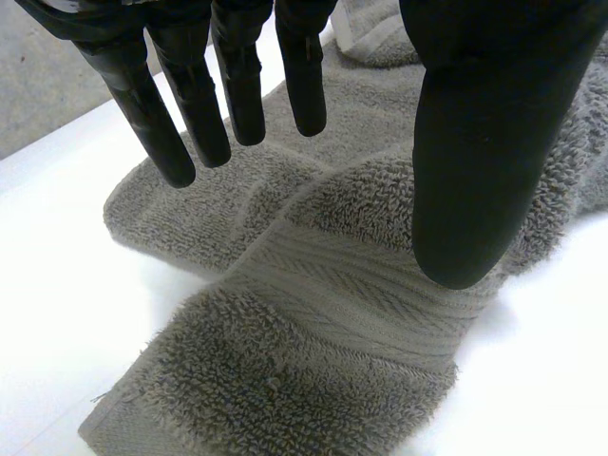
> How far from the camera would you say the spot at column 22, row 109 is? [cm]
55 cm
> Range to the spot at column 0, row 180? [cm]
50 cm
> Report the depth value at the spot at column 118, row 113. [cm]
57 cm
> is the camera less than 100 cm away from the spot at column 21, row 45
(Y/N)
Y
